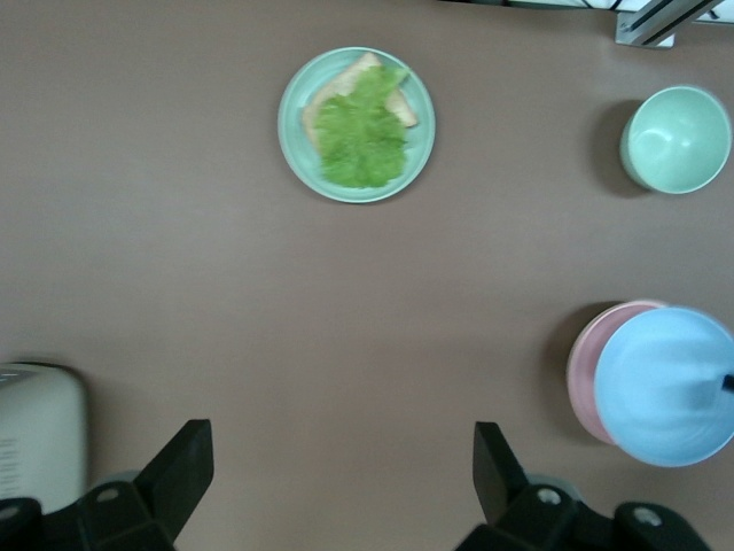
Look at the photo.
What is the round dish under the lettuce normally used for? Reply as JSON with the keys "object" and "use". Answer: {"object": "plate", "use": "serving or holding food"}
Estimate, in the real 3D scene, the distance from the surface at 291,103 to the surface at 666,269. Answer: about 567 millimetres
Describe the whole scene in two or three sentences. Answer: A view from above shows a plain brownish-grey surface with a few dishes and some food on it. Near the top is a pale green plate holding bread and lettuce, with a green cup or bowl further right and blue and pink round dishes overlapping below that. Black gripper parts reach in from the bottom edge, and part of a white object shows at the lower left.
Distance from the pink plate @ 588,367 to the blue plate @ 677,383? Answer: about 95 millimetres
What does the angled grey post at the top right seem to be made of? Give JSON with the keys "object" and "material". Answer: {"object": "grey post", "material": "metal"}
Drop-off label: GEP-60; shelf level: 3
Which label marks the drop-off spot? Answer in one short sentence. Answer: The drop-off label is GEP-60.
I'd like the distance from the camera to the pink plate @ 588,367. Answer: about 556 millimetres
